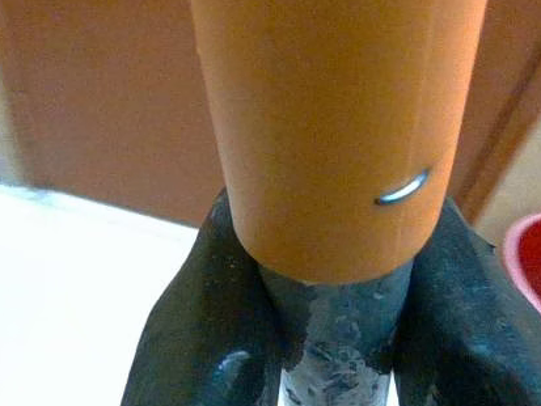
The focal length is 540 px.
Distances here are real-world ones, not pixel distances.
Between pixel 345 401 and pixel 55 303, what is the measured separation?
2.887ft

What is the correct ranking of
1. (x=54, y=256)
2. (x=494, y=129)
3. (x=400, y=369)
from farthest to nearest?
(x=54, y=256) > (x=494, y=129) > (x=400, y=369)

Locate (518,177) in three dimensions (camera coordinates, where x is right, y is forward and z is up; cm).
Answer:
(38.1, 81.1, 4.0)

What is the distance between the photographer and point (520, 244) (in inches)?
30.08

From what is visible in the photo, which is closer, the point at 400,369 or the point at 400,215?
the point at 400,215

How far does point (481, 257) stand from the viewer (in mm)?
67

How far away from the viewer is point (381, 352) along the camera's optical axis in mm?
75

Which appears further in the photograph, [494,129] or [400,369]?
[494,129]

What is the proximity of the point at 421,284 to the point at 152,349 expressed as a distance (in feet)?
0.109

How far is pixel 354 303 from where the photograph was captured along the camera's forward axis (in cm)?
6.4

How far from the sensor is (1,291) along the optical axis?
877 mm

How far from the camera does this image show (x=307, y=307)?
66mm

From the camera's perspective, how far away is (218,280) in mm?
66

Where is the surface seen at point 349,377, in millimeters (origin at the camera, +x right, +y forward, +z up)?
(11, 77, -25)

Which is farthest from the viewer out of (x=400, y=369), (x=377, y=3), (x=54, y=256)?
(x=54, y=256)

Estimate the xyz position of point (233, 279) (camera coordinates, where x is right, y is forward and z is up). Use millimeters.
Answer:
(-4, 66, -9)

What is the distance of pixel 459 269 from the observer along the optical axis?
65 millimetres

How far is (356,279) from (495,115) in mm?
771

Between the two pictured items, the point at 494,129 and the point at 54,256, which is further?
the point at 54,256

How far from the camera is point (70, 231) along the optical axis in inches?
38.06

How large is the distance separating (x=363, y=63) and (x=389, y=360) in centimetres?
4.6
